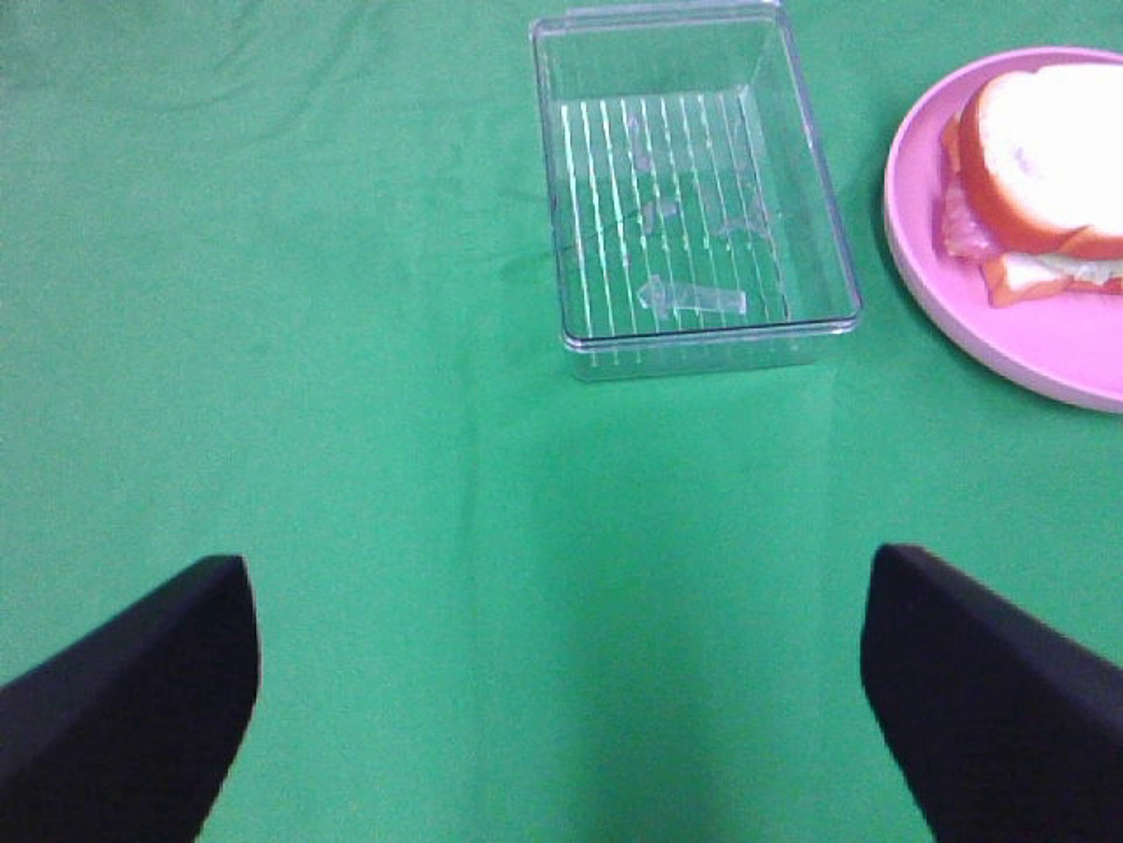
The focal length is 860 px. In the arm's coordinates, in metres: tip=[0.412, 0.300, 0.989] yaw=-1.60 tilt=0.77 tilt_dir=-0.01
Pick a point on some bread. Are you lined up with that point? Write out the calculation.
Bread: at (1036, 162)
Spot straight below the gripper: (550, 708)
Error right in the image ≈ 0.225 m
Error up in the image ≈ 0.242 m
Image right, in the arm's axes = (cos(yaw), sin(yaw)) = (cos(-1.60), sin(-1.60)) = (-0.029, -1.000)
Image up, in the arm's axes = (-sin(yaw), cos(yaw)) = (1.000, -0.029)
Move = error right × image right + error up × image up = 0.225 × (-0.029, -1.000) + 0.242 × (1.000, -0.029) = (0.235, -0.232) m
Target = tip + move = (0.412, 0.300) + (0.235, -0.232) = (0.647, 0.068) m
Distance to move = √(0.235² + (-0.232)²) = 0.330 m
Lined up (within 0.02 m)? 0.330 ≥ 0.02, so no
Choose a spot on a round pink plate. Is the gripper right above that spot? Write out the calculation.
Round pink plate: at (1058, 346)
Spot straight below the gripper: (550, 708)
Error right in the image ≈ 0.243 m
Error up in the image ≈ 0.167 m
Image right, in the arm's axes = (cos(yaw), sin(yaw)) = (cos(-1.60), sin(-1.60)) = (-0.029, -1.000)
Image up, in the arm's axes = (-sin(yaw), cos(yaw)) = (1.000, -0.029)
Move = error right × image right + error up × image up = 0.243 × (-0.029, -1.000) + 0.167 × (1.000, -0.029) = (0.160, -0.248) m
Target = tip + move = (0.412, 0.300) + (0.160, -0.248) = (0.572, 0.052) m
Distance to move = √(0.160² + (-0.248)²) = 0.295 m
Lined up (within 0.02 m)? 0.295 ≥ 0.02, so no
